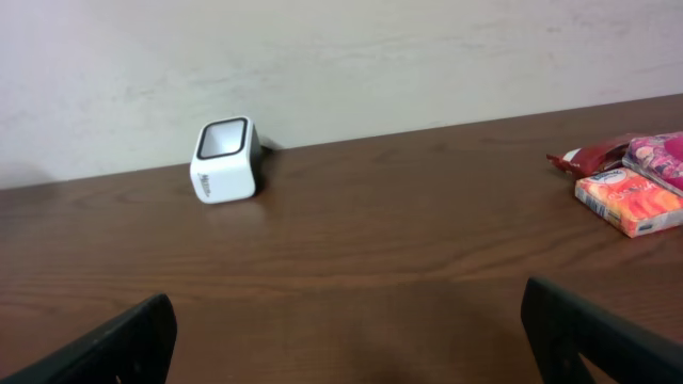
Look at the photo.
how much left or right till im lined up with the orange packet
right: 27.5 cm

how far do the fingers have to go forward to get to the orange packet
around 20.7 cm

